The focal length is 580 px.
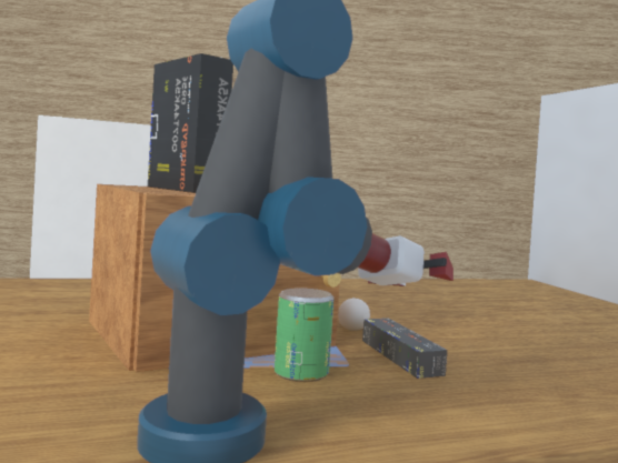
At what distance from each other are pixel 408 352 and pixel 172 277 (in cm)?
41.1

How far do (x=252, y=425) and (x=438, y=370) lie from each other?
0.348 metres

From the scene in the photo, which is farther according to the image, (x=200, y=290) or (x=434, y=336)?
(x=434, y=336)

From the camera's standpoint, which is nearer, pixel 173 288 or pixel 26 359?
pixel 173 288

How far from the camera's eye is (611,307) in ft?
4.532

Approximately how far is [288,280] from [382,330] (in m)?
0.169

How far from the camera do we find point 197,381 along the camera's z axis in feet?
1.798

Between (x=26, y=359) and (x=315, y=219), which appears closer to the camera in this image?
(x=315, y=219)

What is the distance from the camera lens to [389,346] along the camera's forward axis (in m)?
0.884

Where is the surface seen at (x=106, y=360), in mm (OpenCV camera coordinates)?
(-275, 174, 822)

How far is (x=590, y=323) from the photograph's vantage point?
1193 mm

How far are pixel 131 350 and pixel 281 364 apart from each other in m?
0.195

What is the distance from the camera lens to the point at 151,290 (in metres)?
0.771

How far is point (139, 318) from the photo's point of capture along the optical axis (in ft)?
2.517

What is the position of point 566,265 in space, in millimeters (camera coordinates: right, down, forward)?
(721, 97, 1598)

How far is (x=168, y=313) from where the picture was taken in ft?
2.577

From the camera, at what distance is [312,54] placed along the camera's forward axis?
1.790ft
